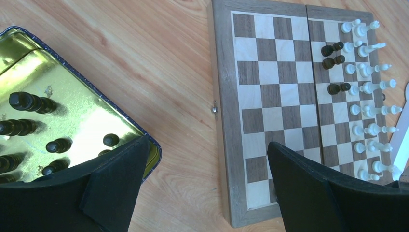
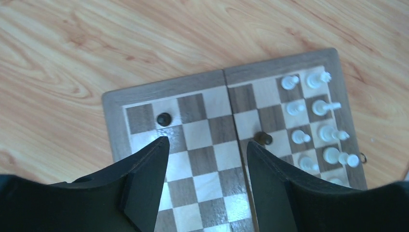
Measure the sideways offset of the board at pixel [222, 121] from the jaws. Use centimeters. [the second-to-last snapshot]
right: 1.7
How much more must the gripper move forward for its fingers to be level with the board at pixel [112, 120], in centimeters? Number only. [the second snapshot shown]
6.5
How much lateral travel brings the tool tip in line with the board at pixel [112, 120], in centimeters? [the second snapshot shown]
left: 11.0
